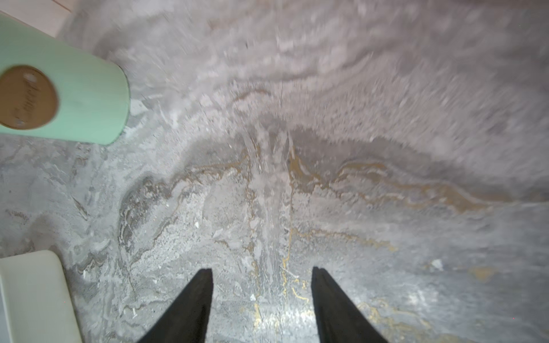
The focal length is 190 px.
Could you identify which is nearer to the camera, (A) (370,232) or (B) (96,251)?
(A) (370,232)

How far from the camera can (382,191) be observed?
0.137m

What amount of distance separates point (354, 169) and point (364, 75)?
0.066 m

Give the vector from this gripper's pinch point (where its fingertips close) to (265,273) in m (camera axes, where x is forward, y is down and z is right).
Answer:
(0.078, 0.037, 0.001)

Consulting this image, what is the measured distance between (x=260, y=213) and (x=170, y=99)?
0.523 feet

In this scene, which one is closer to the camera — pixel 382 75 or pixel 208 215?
pixel 382 75

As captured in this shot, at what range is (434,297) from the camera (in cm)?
12.6

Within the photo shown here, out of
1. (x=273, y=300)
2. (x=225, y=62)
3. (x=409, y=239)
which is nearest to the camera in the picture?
(x=409, y=239)

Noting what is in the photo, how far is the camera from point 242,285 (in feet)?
0.599

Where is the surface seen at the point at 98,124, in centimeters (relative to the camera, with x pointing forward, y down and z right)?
(22.8, -4.9, -19.6)

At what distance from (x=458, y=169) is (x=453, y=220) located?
31 mm

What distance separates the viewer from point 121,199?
25.6 cm

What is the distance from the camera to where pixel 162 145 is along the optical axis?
0.225 m

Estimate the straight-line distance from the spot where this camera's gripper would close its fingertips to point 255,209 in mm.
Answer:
84

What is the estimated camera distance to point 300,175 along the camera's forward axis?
0.161 meters

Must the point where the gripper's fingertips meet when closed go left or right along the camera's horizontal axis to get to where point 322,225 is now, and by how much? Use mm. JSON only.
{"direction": "right", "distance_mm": 47}

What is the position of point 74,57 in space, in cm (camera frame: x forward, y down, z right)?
(20.5, -11.2, -20.2)

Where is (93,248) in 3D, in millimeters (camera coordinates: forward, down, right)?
(281, 110, -249)

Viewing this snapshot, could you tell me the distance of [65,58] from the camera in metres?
0.196

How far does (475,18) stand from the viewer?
0.388 feet

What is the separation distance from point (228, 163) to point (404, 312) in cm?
17.3

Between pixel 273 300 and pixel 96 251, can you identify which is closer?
pixel 273 300

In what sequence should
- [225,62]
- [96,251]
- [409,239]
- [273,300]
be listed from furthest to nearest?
1. [96,251]
2. [225,62]
3. [273,300]
4. [409,239]

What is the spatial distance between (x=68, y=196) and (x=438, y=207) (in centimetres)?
46.8

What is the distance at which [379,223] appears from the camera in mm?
138

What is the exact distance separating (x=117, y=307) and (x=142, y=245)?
99mm

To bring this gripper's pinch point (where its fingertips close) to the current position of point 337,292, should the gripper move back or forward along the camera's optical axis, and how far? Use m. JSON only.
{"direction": "back", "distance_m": 0.022}
